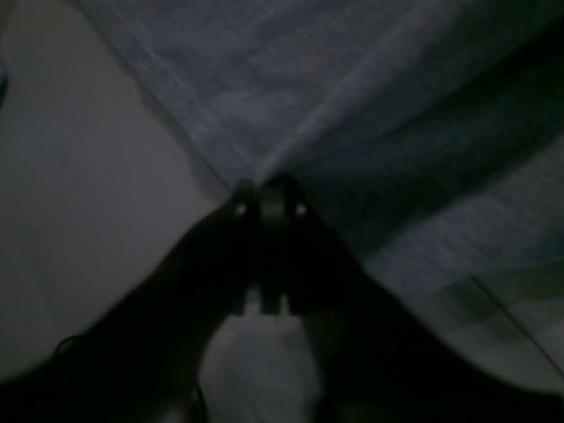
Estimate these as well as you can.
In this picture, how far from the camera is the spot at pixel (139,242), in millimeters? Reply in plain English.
The distance between the lens and the spot at pixel (139,242) is 245mm.

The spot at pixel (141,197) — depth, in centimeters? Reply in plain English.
Looking through the camera, the spot at pixel (141,197) is about 24.4cm away.

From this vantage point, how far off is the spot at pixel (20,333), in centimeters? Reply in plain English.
The range from the camera to the spot at pixel (20,333) is 30.3cm.

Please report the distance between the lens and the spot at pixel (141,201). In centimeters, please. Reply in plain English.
From the lens, the spot at pixel (141,201) is about 24.3cm away.

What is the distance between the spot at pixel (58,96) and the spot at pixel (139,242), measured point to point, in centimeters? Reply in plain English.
From the spot at pixel (58,96) to the spot at pixel (139,242) it is 16.4cm.

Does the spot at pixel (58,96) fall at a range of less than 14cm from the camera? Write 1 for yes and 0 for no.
0

